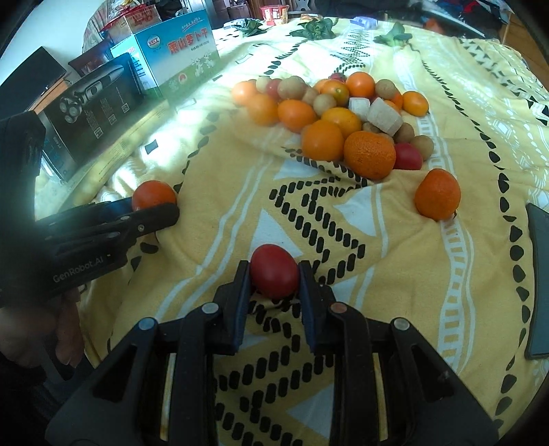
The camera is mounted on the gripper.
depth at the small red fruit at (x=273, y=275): 10 centimeters
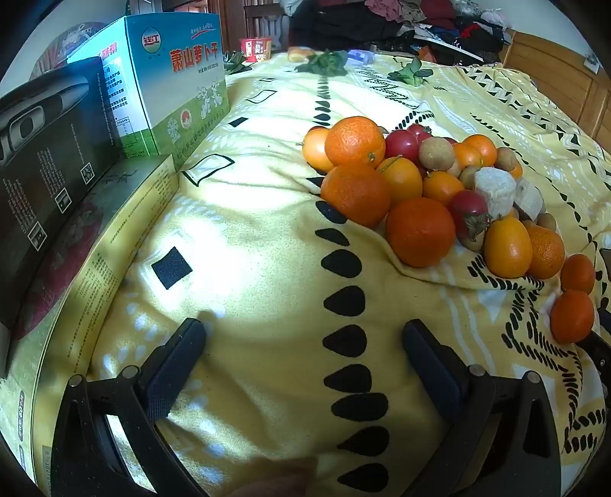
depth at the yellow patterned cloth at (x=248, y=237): 12 centimeters
